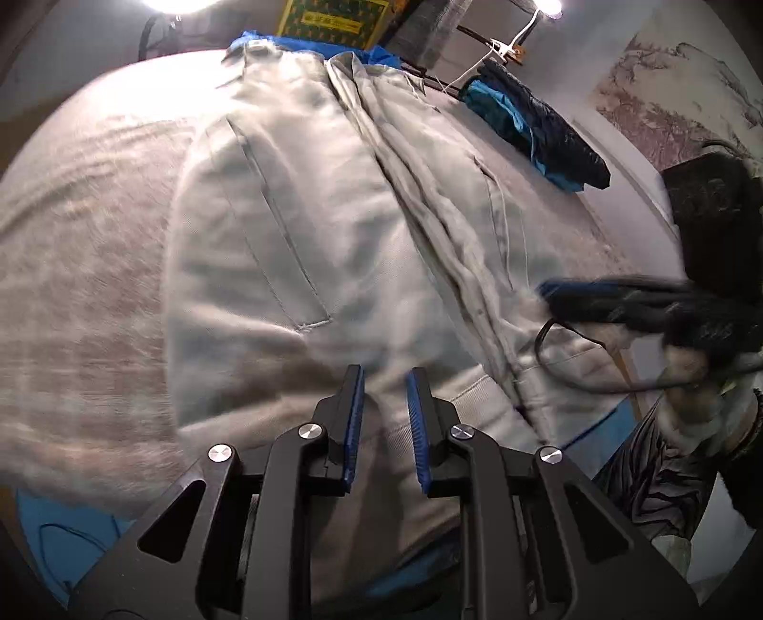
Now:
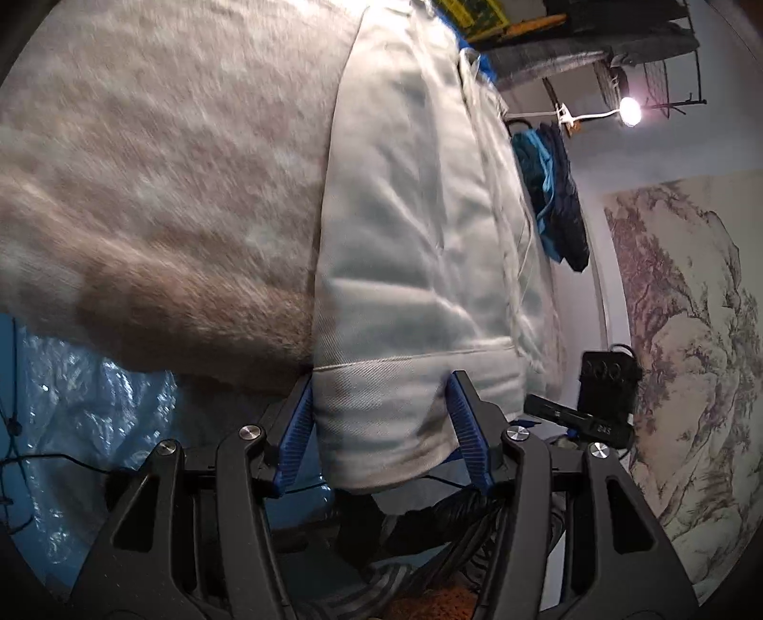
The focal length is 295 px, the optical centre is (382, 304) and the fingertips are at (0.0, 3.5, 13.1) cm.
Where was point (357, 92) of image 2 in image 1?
[175, 213]
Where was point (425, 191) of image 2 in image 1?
[271, 269]
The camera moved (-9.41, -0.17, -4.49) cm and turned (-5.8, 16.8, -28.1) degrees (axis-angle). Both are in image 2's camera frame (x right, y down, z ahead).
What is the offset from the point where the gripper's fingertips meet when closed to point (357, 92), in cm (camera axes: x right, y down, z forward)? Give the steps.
Same point in image 1: (175, 213)
Lens distortion: too large to triangulate
Depth ~ 12.8 cm
Right of the camera ~ -1.3 cm
Down from the camera ~ -11.3 cm
Offset = (right, down, depth) - fingertips = (-1.3, -11.3, 12.8) - (0.0, 3.5, 13.1) = (-1.3, -14.8, -0.3) cm
If I closed now, would that point be between the fingertips? no
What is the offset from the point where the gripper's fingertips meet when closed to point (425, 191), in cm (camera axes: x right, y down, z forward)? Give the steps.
Same point in image 1: (271, 269)
Lens distortion: small
Corrected for the turn = (271, 269) rotated by (5.8, -16.8, 28.1) degrees = (201, 149)
Disparity in x = 201 - 425 = -224 px
Pixels from centre = 201 - 382 = -181 px
Depth = (focal length * move right - pixels from centre * move ahead) / disparity = (295 * (-9.41) - (-181) * (-4.49)) / (-224) = (-2775.95 - 812.69) / (-224) = -3588.64 / (-224) = 16.0 cm
Right of the camera ~ 2.5 cm
Down from the camera ~ -6.5 cm
Offset = (right, down, depth) - fingertips = (2.5, -6.5, 16.0) - (0.0, 3.5, 13.1) = (2.5, -10.0, 2.9) cm
If I closed now, would that point be between the fingertips? no
